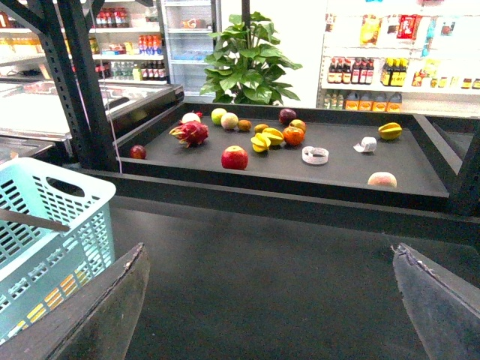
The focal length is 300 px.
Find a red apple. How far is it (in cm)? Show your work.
Pixel: (234, 155)
Endpoints: (221, 157), (247, 157)
Span in the image = 247 − 221 = 26 px
Real span ≈ 9.0 cm
Distance = focal length × real span ÷ span in the image = 300 × 9.0 ÷ 26 = 103.8 cm
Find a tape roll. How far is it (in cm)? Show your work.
Pixel: (312, 155)
Endpoints: (302, 154), (327, 157)
Span in the image = √((327 − 302)² + (157 − 154)²) = 25 px
Real span ≈ 9.2 cm
Distance = focal length × real span ÷ span in the image = 300 × 9.2 ÷ 25 = 110.4 cm
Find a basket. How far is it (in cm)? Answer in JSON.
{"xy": [47, 264], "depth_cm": 39.8}
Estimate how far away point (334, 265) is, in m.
0.658
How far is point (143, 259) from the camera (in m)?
0.093
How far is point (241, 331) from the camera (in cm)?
52.9
